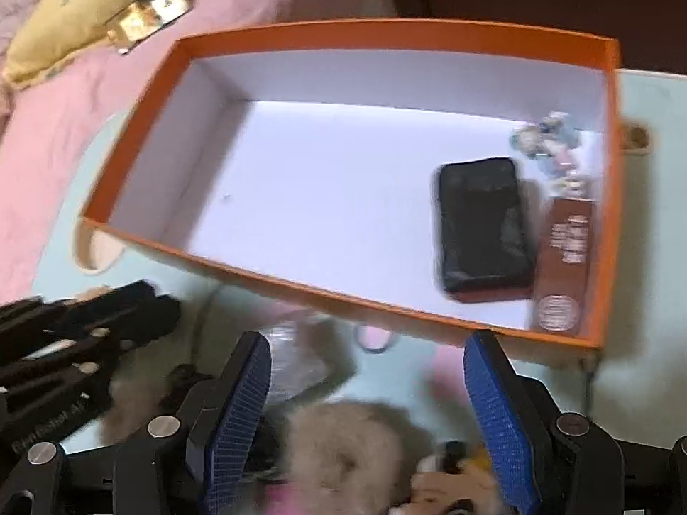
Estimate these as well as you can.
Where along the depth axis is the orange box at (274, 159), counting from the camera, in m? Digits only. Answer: 0.271
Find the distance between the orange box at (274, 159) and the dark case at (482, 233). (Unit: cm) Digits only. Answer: 14.5
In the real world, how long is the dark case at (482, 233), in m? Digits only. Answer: 0.065
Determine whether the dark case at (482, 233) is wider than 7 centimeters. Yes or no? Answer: no
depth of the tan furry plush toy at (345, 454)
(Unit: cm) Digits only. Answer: 16.5
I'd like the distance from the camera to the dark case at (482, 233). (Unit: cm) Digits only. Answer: 18.5
